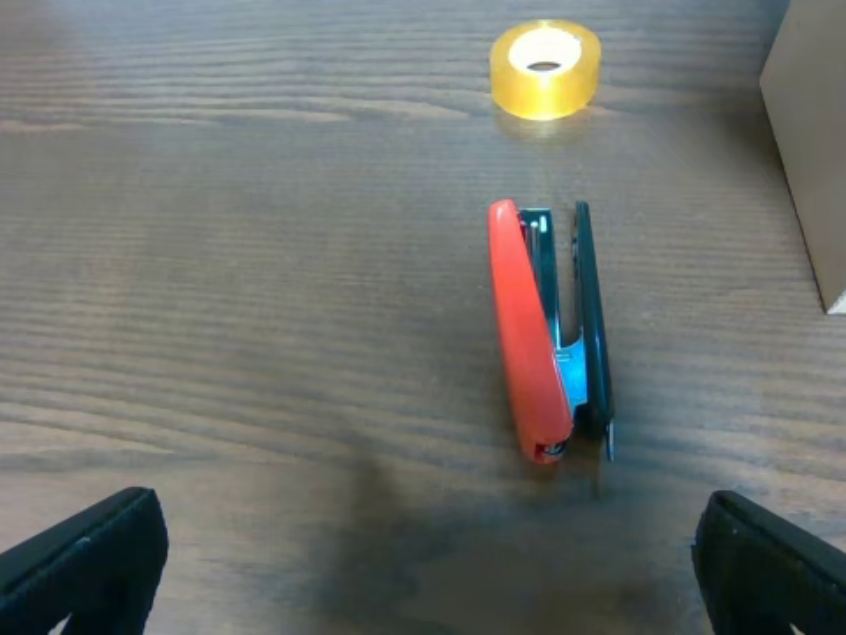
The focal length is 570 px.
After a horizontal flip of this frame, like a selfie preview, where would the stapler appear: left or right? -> left
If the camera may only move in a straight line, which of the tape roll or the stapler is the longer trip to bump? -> the tape roll
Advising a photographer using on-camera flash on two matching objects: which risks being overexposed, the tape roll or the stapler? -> the stapler
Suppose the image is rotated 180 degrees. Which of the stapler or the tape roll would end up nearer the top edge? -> the stapler
